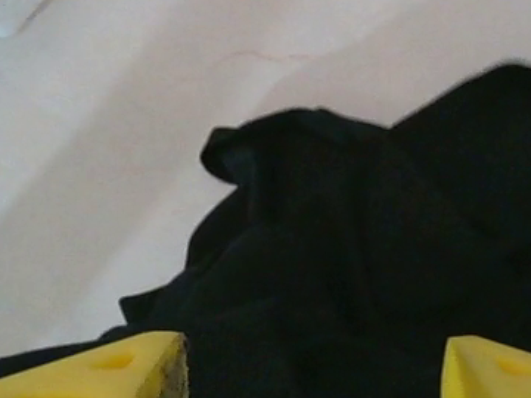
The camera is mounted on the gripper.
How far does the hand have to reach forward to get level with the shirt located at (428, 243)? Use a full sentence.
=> The along-axis distance from the fingertips to the shirt located at (428, 243) works out to 15.9 centimetres.
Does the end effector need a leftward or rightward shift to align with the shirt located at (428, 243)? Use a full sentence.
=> Horizontally, the shirt located at (428, 243) is offset from the gripper to the right.
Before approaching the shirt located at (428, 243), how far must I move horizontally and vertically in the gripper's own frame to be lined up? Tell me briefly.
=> Go 5.5 centimetres right and 9.0 centimetres down.
